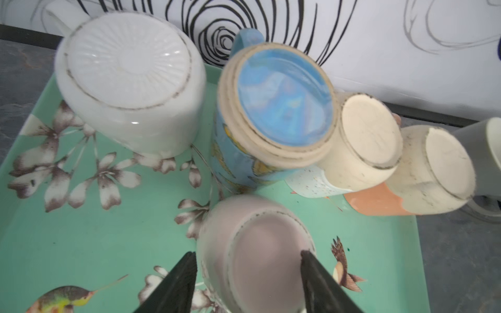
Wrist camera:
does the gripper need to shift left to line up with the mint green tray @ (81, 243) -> Yes
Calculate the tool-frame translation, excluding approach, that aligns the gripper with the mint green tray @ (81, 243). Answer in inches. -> 5.8 left / 1.7 down
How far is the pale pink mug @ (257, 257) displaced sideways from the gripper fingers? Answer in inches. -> 0.2 right
